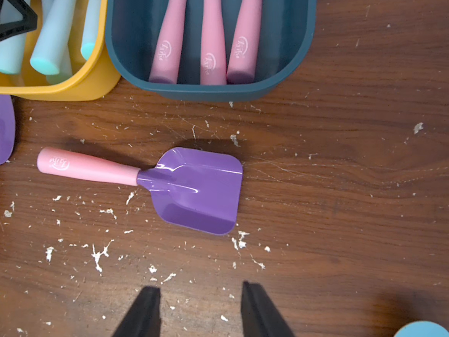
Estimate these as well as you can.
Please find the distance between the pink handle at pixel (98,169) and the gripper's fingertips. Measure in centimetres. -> around 19.6 cm
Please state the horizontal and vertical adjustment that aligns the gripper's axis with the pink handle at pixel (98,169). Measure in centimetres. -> 9.7 cm left, then 4.1 cm down
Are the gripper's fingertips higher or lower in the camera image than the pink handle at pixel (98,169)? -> lower
